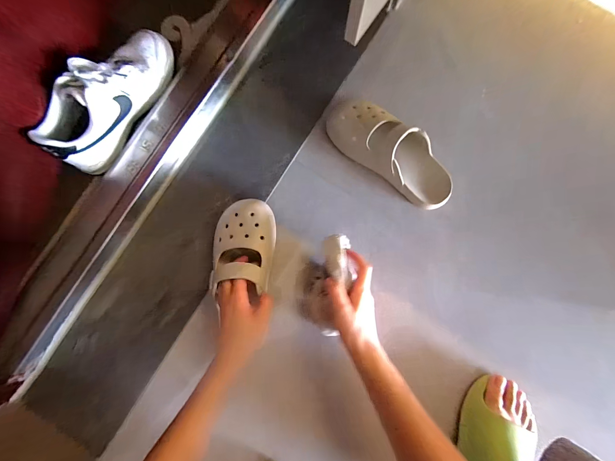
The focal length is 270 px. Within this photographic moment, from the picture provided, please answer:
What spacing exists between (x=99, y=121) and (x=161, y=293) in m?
0.298

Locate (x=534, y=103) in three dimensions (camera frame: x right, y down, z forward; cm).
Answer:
(45.6, -25.5, 53.8)

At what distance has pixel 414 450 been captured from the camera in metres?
0.312

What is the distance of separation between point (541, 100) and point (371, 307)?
0.540 metres

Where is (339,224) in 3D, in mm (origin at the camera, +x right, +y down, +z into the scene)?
(60, -11, 506)

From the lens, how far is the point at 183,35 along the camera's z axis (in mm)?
536

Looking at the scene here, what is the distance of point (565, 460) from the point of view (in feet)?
1.104

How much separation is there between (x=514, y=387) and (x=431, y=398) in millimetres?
136

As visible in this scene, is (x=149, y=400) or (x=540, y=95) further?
(x=540, y=95)

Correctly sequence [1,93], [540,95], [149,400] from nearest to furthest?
[1,93], [149,400], [540,95]

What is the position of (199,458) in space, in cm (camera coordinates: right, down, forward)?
(-12.9, 27.3, 32.0)

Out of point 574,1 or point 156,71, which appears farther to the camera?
point 574,1

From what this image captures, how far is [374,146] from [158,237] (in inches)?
16.54

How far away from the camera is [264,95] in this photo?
21.56 inches

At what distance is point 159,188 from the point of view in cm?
48.6

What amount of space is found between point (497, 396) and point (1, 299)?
0.884 m

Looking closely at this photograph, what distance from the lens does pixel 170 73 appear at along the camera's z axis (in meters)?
0.497

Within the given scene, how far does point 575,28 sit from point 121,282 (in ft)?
3.448

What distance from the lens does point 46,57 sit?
401mm

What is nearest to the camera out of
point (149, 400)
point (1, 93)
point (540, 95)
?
point (1, 93)

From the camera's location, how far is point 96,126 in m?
0.417

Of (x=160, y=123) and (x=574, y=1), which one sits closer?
(x=160, y=123)

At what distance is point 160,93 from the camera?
493mm
